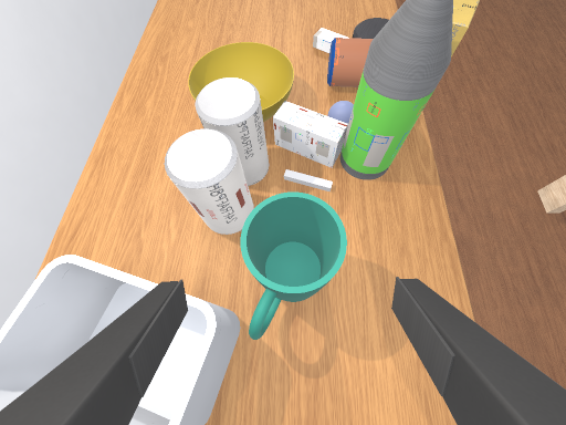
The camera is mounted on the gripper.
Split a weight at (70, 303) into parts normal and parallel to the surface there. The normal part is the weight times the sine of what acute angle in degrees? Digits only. 0
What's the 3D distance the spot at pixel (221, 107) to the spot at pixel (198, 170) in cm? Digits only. 7
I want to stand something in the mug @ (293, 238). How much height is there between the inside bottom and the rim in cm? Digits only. 10
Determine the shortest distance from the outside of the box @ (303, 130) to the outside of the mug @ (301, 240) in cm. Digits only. 11
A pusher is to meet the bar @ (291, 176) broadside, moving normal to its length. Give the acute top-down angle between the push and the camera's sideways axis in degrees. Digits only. 67
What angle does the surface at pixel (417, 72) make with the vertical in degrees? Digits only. 26
